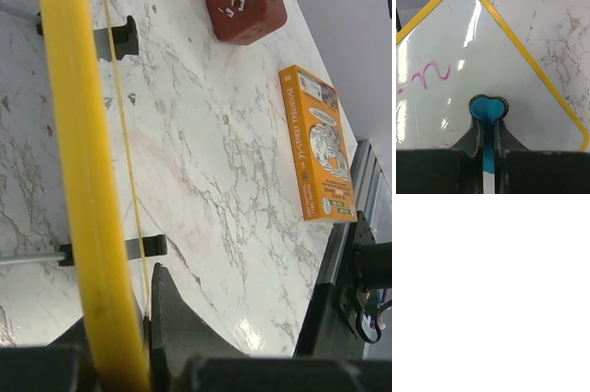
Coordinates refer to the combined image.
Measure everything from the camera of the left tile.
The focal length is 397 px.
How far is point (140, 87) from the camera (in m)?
0.31
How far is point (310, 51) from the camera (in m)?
0.61
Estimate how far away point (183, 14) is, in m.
0.38
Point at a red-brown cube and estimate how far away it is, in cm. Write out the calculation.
Location: (246, 8)
Endpoints: (208, 13), (286, 13)
Span in the image = 286 - 208 = 78 px
True span ≈ 7.9 cm
Depth = focal length * true span / span in the image = 397 * 7.9 / 78 = 40.2 cm
